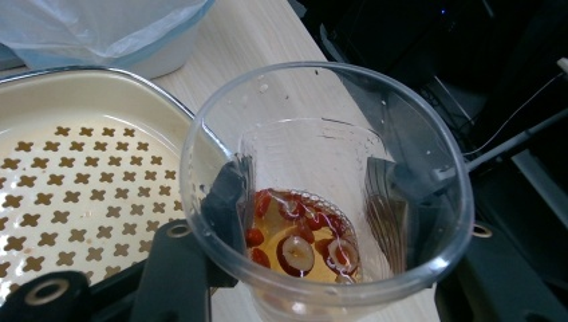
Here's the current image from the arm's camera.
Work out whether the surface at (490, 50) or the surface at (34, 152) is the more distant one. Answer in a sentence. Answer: Of the surface at (490, 50) and the surface at (34, 152), the one sitting further away is the surface at (490, 50).
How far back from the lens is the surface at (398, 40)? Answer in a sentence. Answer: From the viewpoint of this photo, the surface at (398, 40) is 60.6 inches away.
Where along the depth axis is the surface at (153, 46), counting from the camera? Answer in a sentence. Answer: From where the picture was taken, the surface at (153, 46) is about 10.3 inches away.
